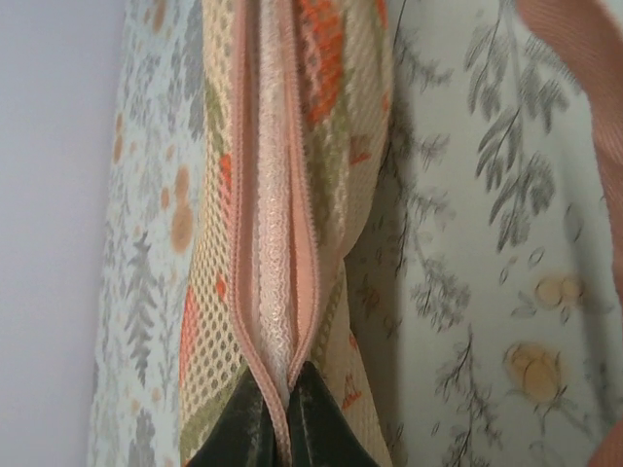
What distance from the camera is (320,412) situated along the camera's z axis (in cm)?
6.7

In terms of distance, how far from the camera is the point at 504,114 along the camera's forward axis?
15.6 cm

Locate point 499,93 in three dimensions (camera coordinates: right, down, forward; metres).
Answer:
(0.068, -0.051, 0.159)

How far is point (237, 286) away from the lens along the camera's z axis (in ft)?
0.27

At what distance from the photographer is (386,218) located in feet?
0.63

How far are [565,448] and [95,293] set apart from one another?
56.3cm

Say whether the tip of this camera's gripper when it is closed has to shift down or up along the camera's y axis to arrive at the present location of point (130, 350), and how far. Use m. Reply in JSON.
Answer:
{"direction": "down", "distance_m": 0.090}

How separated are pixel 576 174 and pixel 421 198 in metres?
0.06

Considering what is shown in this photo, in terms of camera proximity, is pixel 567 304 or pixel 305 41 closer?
pixel 305 41

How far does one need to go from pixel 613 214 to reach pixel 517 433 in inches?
2.92

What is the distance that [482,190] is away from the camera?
160 mm

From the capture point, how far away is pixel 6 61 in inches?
19.56

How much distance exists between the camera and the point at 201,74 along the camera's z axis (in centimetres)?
36.3

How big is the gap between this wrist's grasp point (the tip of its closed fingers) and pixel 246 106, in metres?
0.06

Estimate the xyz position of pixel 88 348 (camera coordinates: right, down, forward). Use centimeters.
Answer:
(-30.2, 15.6, 54.1)

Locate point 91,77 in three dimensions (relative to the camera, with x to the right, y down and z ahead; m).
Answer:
(-0.316, -0.224, 0.572)

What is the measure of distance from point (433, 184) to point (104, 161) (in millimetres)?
536

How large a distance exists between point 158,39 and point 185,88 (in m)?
0.13

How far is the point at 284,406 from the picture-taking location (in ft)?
0.24

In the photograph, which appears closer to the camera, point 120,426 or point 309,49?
point 309,49

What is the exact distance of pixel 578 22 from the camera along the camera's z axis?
141mm

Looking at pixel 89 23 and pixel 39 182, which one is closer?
pixel 39 182

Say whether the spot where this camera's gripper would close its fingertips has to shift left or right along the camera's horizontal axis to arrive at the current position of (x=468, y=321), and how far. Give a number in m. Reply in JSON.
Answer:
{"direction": "right", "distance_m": 0.063}

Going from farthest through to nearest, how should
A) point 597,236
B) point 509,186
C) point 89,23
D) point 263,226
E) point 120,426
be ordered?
1. point 89,23
2. point 120,426
3. point 509,186
4. point 597,236
5. point 263,226

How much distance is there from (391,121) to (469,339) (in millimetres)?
99

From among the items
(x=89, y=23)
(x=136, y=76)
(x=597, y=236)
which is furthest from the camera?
(x=89, y=23)

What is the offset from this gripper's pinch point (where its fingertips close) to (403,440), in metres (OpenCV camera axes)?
(0.044, 0.049, 0.078)
